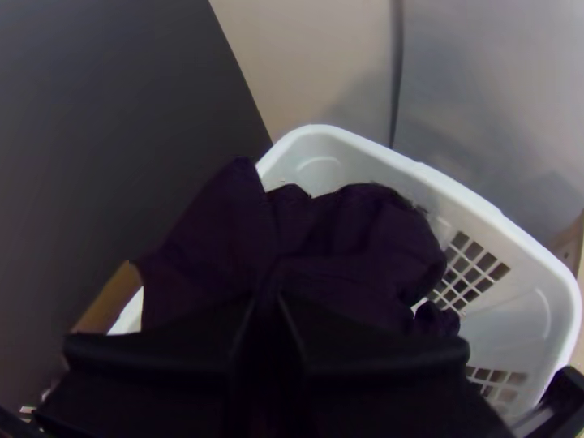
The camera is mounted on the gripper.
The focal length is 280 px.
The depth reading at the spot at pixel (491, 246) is 9.8 inches.
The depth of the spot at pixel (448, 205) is 10.5 inches.
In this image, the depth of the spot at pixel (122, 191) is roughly 28.9 inches.
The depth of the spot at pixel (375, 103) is 23.0 inches.
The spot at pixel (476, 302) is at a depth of 12.3 inches.
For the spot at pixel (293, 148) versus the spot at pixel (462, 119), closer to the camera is the spot at pixel (293, 148).
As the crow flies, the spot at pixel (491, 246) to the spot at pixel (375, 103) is 17.5 inches.
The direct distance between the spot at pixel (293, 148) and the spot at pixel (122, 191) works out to 25.6 inches.
